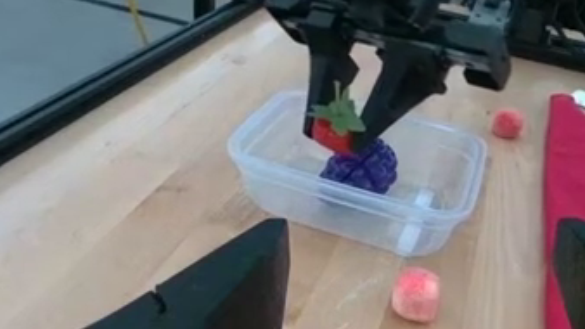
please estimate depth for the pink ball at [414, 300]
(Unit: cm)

32.5 centimeters

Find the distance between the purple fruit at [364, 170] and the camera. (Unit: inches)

15.7 inches

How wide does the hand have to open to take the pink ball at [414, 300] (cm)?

2.7 centimeters

